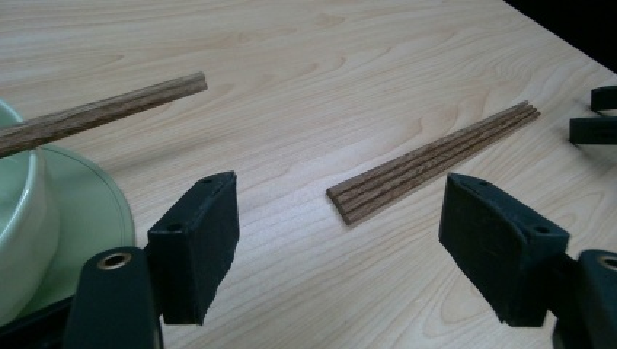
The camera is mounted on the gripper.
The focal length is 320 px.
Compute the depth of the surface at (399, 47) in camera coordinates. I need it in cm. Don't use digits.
thirty-four centimetres
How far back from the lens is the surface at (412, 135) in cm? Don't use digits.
twenty-six centimetres
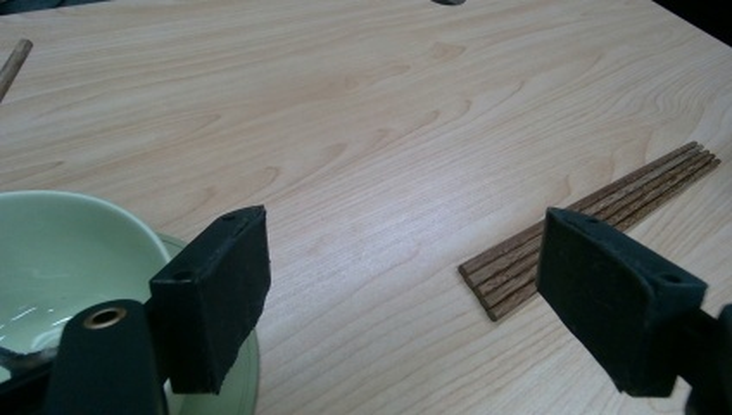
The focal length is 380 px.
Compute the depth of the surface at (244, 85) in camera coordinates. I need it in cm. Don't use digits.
twenty-nine centimetres
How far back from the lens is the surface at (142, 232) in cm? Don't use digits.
thirteen centimetres
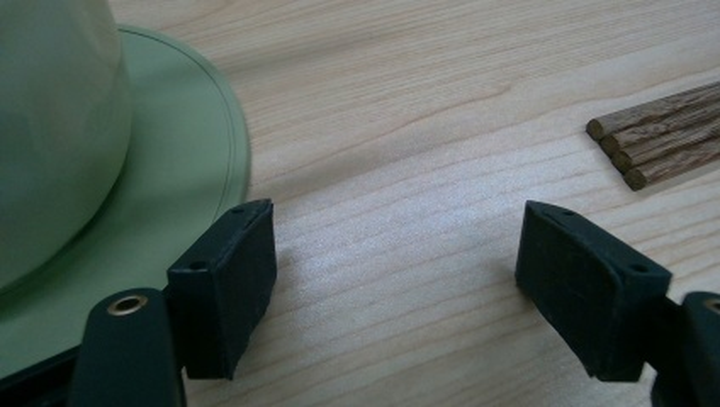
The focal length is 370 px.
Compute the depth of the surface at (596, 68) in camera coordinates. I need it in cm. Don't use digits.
fifteen centimetres
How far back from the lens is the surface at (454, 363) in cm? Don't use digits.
nine centimetres
